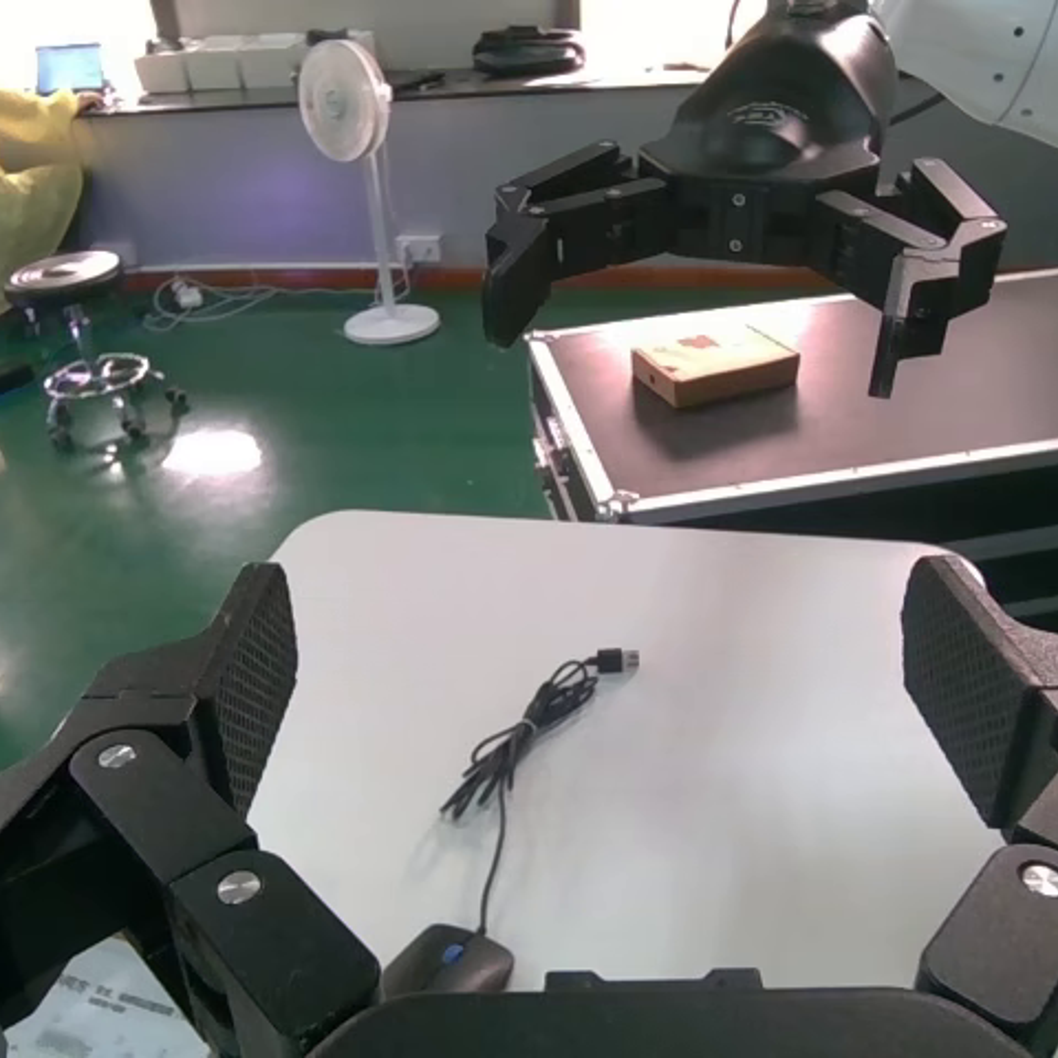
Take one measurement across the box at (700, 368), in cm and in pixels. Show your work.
Physical span: about 26.9 cm
Edges: (633, 372), (798, 363)
Apparent span = sqrt((798 - 633)^2 + (372 - 363)^2) = 165 px
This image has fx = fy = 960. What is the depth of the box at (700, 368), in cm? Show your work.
Distance = focal length * physical span / apparent span = 960 * 26.9 / 165 = 156.5 cm
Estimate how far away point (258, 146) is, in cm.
344.5
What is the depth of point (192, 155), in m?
3.487
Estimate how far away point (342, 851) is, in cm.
55.6
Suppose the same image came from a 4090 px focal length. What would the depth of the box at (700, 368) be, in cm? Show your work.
Distance = focal length * physical span / apparent span = 4090 * 26.9 / 165 = 666.8 cm
